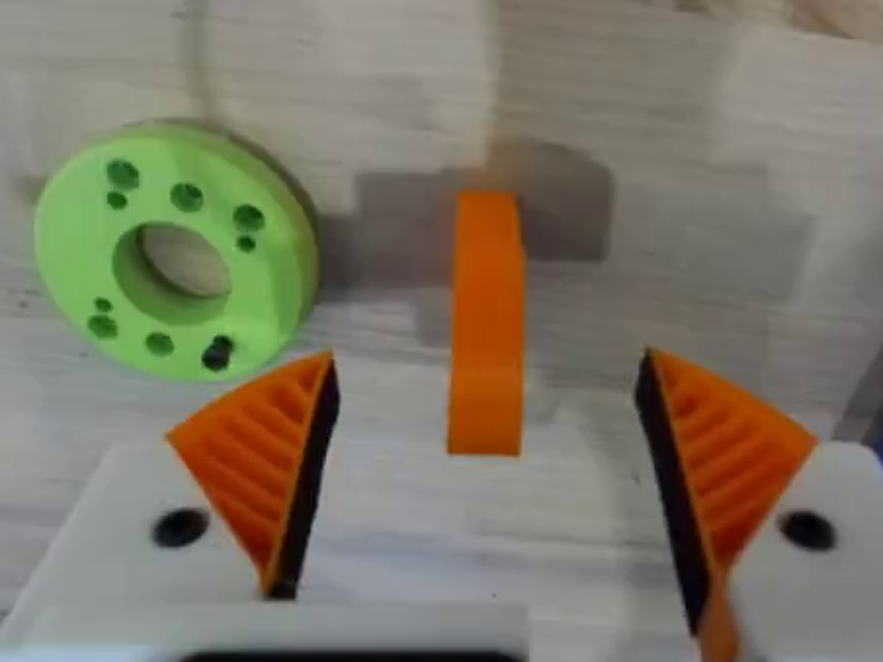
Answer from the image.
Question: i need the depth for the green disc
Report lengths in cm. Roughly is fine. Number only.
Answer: 22

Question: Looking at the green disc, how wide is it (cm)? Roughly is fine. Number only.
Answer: 8

